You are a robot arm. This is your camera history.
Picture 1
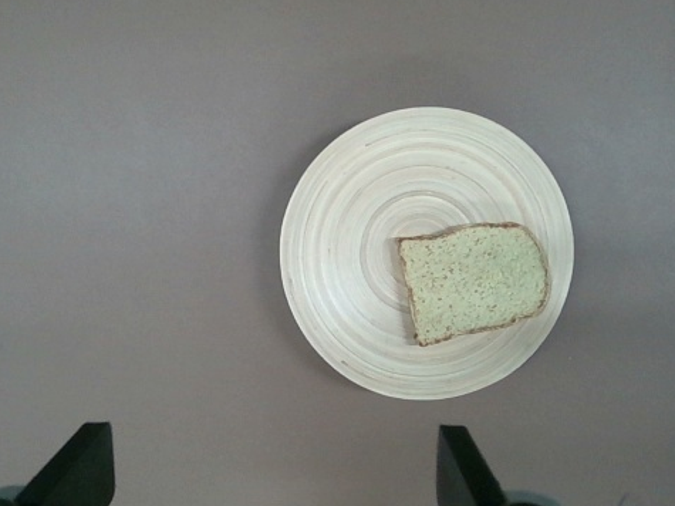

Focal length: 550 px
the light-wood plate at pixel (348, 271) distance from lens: 59.4cm
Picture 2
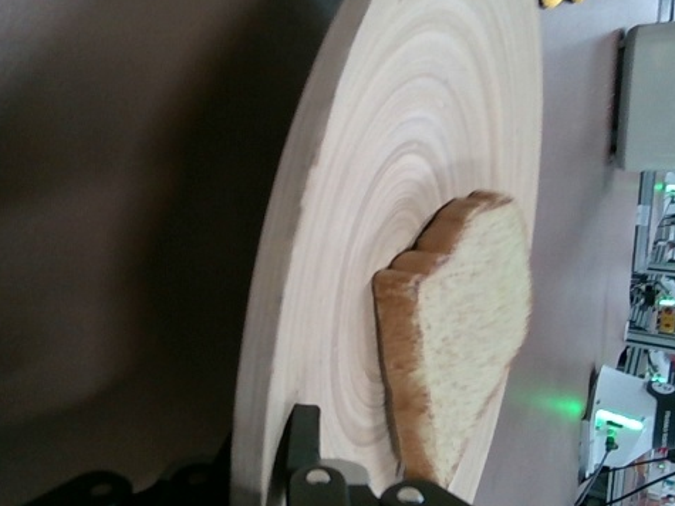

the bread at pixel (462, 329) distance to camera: 26.2cm
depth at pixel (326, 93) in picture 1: 59.4cm
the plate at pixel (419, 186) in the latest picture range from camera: 24.5cm
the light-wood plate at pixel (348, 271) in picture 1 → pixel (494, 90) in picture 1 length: 25.3cm
